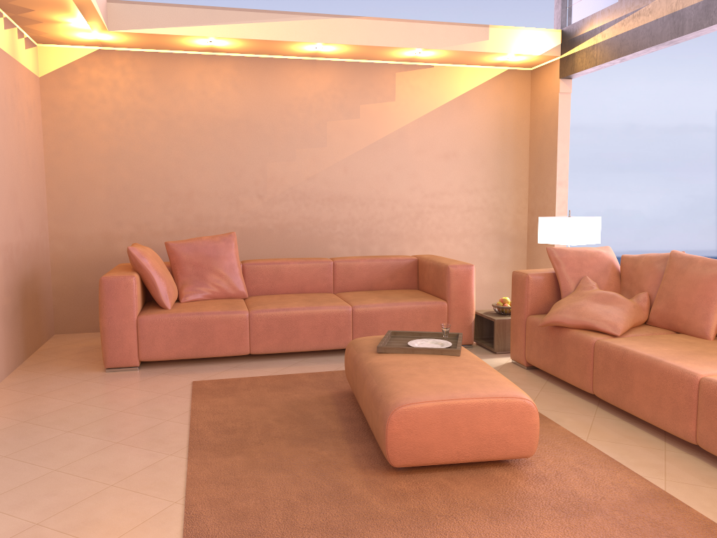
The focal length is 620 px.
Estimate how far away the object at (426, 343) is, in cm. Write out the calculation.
Edge pixels: (407, 342), (451, 343)
Real span ~ 24.1 cm
Span in pixels = sqrt((451 - 407)**2 + (343 - 342)**2) = 44 px
Depth = focal length * real span / span in pixels = 620 * 24.1 / 44 = 339.6 cm
